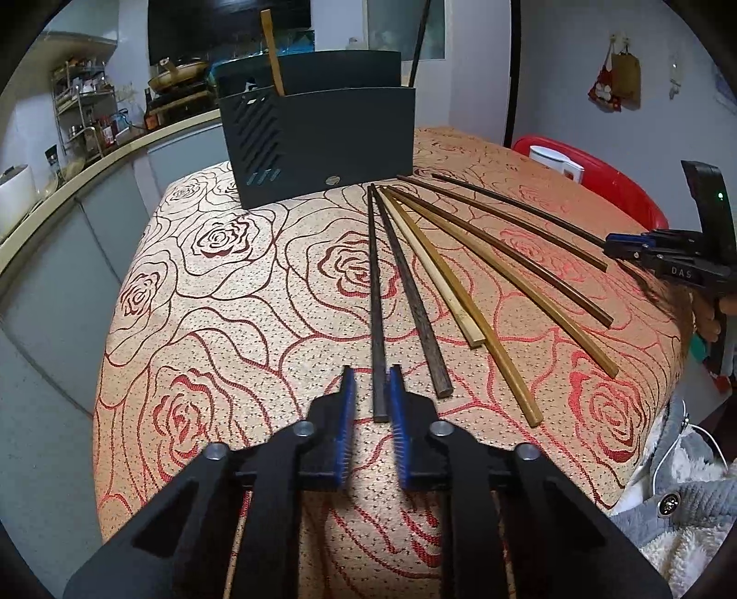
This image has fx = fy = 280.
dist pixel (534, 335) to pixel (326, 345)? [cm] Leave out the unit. 11.9
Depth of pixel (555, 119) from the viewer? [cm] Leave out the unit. 144.5
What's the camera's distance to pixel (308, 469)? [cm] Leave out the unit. 6.6
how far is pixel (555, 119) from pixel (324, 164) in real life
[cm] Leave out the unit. 226.3
